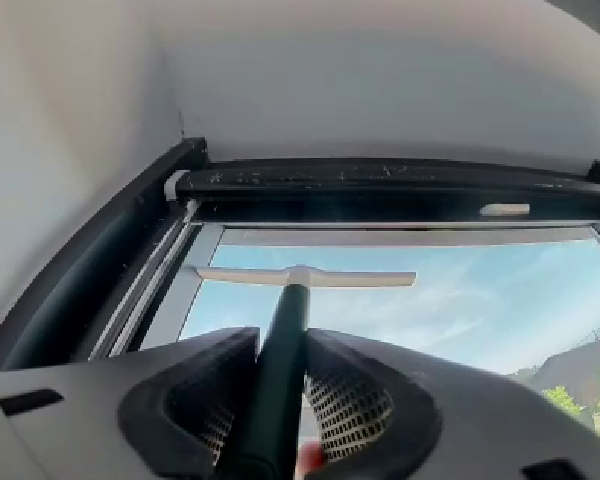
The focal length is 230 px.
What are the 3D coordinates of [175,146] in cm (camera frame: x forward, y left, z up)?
(31.7, 19.8, 14.7)

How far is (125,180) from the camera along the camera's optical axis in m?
0.230

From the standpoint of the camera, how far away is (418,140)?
1.091ft

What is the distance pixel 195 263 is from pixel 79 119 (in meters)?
0.203

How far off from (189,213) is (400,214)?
0.236m

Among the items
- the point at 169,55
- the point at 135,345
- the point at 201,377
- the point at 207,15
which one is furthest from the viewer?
the point at 169,55

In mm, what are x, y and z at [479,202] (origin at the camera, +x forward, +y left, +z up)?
(229, -208, 39)

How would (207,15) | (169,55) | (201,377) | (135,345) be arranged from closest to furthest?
(201,377)
(135,345)
(207,15)
(169,55)

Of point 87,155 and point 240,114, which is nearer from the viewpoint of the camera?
point 87,155

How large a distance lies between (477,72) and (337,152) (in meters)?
0.257

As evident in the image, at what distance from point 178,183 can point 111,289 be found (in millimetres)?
143

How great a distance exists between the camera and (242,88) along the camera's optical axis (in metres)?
0.290

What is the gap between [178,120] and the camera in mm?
322

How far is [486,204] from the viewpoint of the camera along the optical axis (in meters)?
0.228

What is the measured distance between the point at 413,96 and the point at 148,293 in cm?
41.5

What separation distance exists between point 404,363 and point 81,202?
0.924 feet

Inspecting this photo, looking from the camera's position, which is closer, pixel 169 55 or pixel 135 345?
pixel 135 345

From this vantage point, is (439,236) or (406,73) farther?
(439,236)

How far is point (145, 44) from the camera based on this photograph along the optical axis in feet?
0.687

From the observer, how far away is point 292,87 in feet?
0.946

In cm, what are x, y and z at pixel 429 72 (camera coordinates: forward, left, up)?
(25.8, -19.0, 23.4)

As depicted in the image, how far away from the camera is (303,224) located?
0.243m

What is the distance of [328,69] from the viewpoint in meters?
0.268
